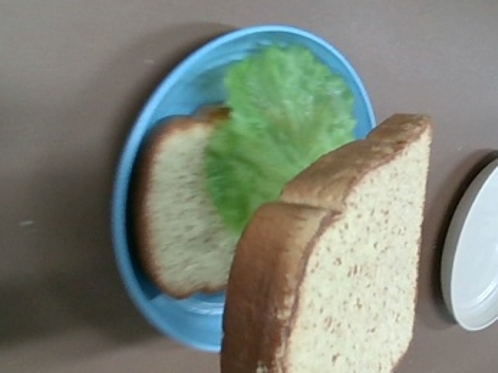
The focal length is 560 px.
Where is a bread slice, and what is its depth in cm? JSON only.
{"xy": [185, 246], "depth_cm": 31.1}
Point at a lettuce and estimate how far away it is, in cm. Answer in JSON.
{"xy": [290, 106], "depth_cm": 32.1}
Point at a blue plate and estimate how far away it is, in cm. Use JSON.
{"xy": [193, 320], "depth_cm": 34.2}
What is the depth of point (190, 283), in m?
0.323
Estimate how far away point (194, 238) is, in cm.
31.4
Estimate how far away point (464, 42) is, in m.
0.489
